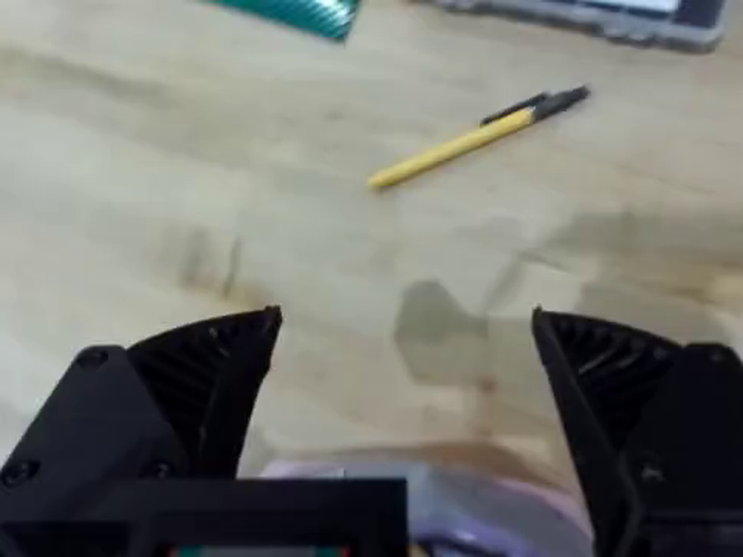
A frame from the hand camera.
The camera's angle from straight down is 20°.
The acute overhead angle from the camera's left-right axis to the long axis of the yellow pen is 20°.
